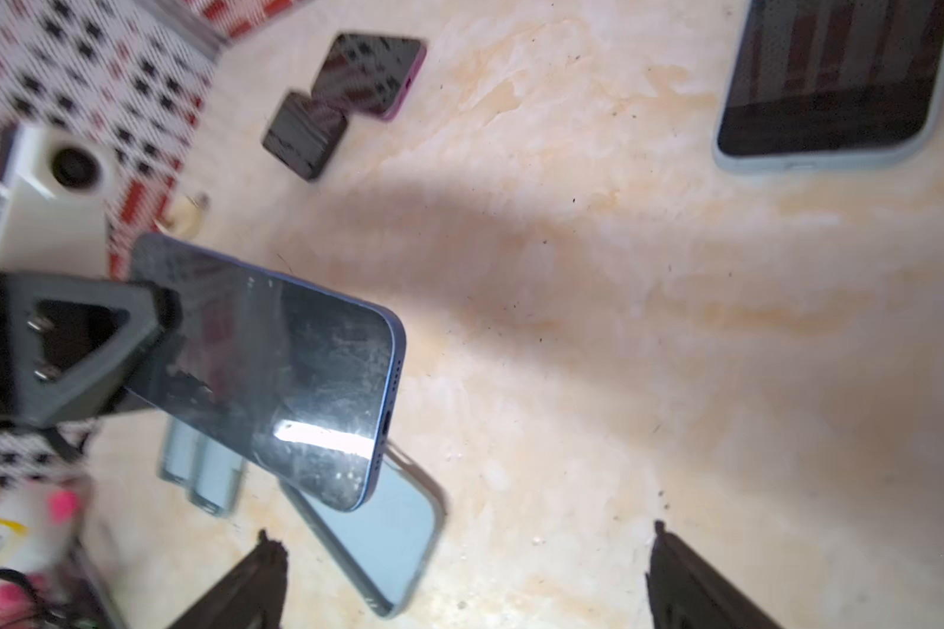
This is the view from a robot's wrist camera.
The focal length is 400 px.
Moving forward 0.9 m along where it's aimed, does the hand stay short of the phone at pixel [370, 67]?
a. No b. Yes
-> a
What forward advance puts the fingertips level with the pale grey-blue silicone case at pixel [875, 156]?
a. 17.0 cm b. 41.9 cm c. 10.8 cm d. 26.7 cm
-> c
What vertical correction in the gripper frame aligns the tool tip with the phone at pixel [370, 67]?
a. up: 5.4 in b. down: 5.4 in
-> a
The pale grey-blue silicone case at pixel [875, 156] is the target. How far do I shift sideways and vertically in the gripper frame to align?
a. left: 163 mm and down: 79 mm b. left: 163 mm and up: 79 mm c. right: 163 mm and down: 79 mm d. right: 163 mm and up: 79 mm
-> d
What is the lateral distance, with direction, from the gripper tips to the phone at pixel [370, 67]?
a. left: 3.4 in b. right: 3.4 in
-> a
